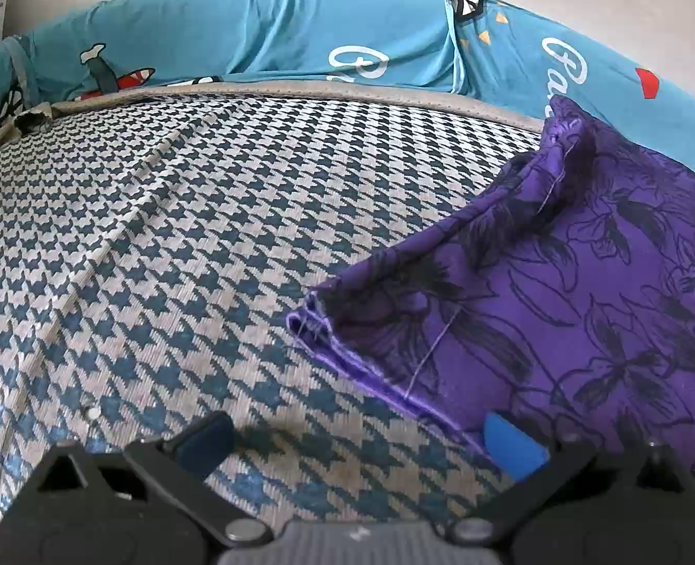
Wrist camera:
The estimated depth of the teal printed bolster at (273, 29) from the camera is 16.9 inches.
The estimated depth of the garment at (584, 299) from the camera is 7.8 inches.
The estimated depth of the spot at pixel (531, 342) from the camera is 7.1 inches.
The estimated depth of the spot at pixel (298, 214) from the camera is 10.5 inches.
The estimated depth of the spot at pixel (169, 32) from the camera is 16.7 inches.
